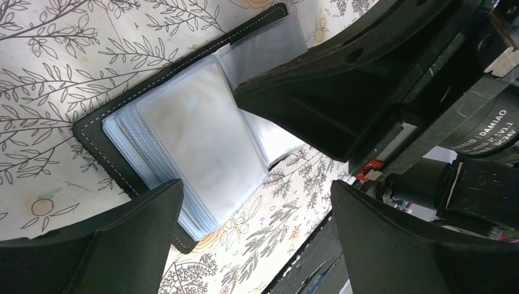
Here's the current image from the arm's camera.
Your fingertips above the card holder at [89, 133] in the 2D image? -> no
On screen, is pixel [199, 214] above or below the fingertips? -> below
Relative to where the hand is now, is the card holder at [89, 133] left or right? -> left
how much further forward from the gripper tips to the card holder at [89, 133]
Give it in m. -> 0.006 metres
